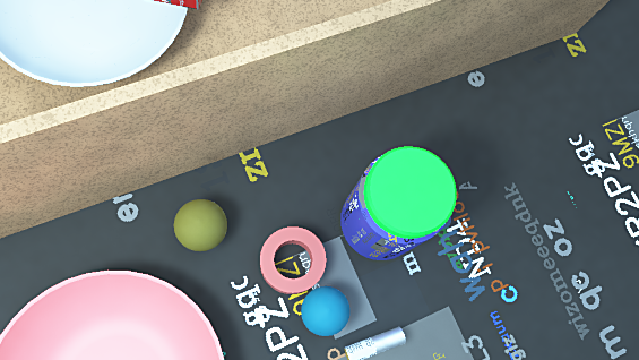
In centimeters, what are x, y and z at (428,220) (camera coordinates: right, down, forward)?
(7.5, 2.8, 39.8)

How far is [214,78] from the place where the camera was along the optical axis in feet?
1.18

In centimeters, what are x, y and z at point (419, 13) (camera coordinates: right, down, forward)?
(6.7, -11.1, 38.9)

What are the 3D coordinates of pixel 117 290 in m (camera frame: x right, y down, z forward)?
(-0.159, 0.087, 0.460)

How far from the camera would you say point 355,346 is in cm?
47.5

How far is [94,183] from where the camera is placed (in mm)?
450

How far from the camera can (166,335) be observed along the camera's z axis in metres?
0.47

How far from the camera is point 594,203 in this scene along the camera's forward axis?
54.2 cm

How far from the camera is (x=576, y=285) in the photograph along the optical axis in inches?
20.46

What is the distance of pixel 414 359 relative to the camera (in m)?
0.49

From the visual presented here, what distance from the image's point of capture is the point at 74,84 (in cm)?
47.4

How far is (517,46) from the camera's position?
55.3 cm
